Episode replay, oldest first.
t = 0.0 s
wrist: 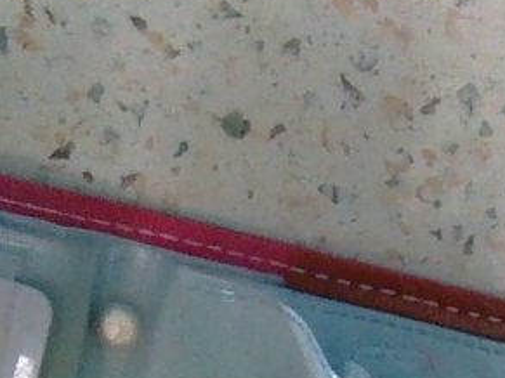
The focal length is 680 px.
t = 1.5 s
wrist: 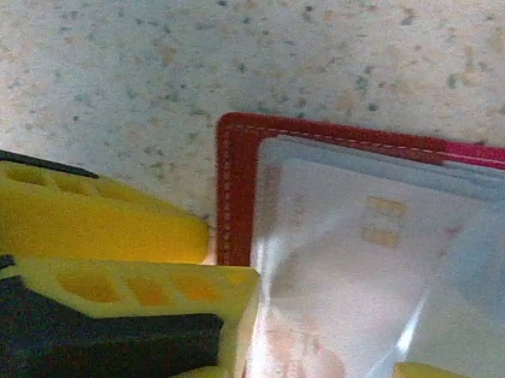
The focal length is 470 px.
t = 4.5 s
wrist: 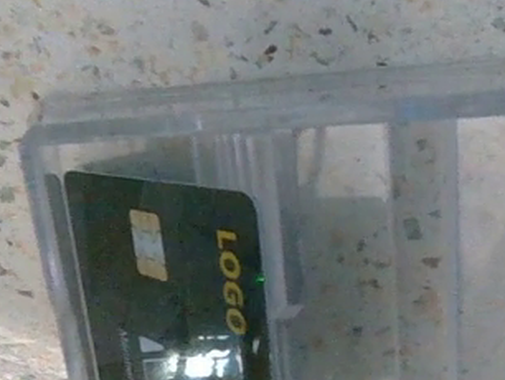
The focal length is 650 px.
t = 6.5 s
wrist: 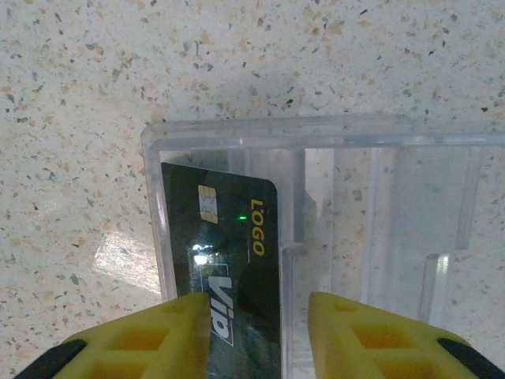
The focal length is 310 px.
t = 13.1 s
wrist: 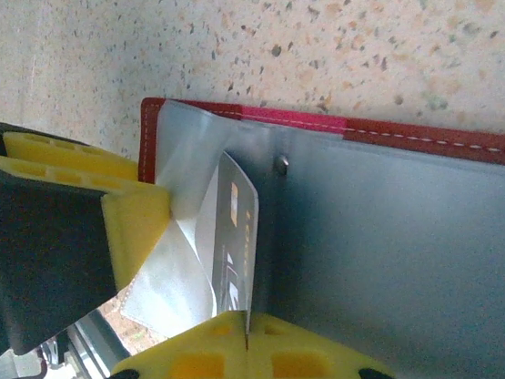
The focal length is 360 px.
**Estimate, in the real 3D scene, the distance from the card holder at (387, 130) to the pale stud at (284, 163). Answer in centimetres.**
2.9 centimetres

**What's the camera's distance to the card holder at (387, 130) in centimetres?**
8.5 centimetres

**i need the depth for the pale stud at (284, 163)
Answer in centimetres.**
10.2 centimetres

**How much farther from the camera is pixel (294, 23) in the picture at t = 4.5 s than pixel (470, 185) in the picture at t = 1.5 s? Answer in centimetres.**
2.1 centimetres

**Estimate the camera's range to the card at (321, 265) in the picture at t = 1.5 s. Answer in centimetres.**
11.9 centimetres

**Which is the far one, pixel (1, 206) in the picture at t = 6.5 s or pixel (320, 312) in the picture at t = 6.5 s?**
pixel (1, 206) in the picture at t = 6.5 s

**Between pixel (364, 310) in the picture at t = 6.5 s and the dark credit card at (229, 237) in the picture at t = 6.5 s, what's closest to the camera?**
pixel (364, 310) in the picture at t = 6.5 s

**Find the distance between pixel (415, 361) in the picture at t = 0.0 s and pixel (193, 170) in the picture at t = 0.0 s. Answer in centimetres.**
4.0 centimetres

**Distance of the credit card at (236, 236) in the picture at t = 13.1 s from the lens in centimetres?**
10.4 centimetres

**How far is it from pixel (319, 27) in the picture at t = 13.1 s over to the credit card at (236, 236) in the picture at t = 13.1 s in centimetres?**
6.2 centimetres

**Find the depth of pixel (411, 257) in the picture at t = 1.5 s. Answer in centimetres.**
10.6 centimetres

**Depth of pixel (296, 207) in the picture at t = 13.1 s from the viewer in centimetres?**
10.0 centimetres

